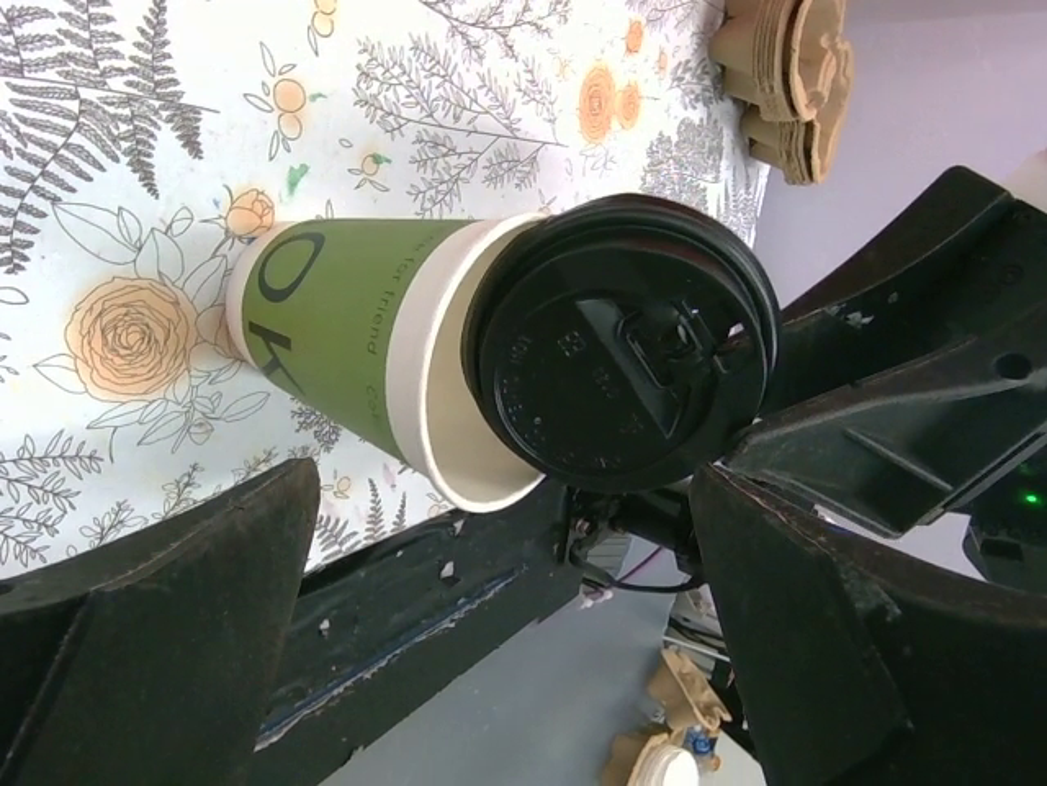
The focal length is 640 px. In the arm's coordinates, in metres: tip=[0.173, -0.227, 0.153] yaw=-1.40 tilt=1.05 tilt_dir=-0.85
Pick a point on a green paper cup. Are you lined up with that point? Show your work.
Green paper cup: pixel (347, 310)
Going straight down, the gripper lands at: (407, 442)
Error right in the image ~ 0.007 m (measured parallel to the ground, though from here the point appears left of the landing spot)
Error up in the image ~ 0.029 m
Image right, in the arm's axes = (cos(yaw), sin(yaw)) = (cos(-1.40), sin(-1.40)) = (0.170, -0.985)
Image up, in the arm's axes = (-sin(yaw), cos(yaw)) = (0.985, 0.170)
Move = error right * image right + error up * image up = 0.007 * (0.170, -0.985) + 0.029 * (0.985, 0.170) = (0.030, -0.002) m
Goal = tip + move = (0.173, -0.227) + (0.030, -0.002) = (0.203, -0.229) m
Length of the move = sqrt(0.030**2 + (-0.002)**2) = 0.030 m
Lined up (within 0.02 m)? 0.030 >= 0.02, so no
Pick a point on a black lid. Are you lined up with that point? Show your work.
Black lid: pixel (601, 372)
Going straight down, the gripper lands at: (407, 442)
Error right in the image ~ 0.042 m
Error up in the image ~ 0.013 m
Image right, in the arm's axes = (cos(yaw), sin(yaw)) = (cos(-1.40), sin(-1.40)) = (0.170, -0.985)
Image up, in the arm's axes = (-sin(yaw), cos(yaw)) = (0.985, 0.170)
Move = error right * image right + error up * image up = 0.042 * (0.170, -0.985) + 0.013 * (0.985, 0.170) = (0.020, -0.039) m
Goal = tip + move = (0.173, -0.227) + (0.020, -0.039) = (0.193, -0.266) m
Length of the move = sqrt(0.020**2 + (-0.039)**2) = 0.044 m
Lined up (within 0.02 m)? 0.044 >= 0.02, so no
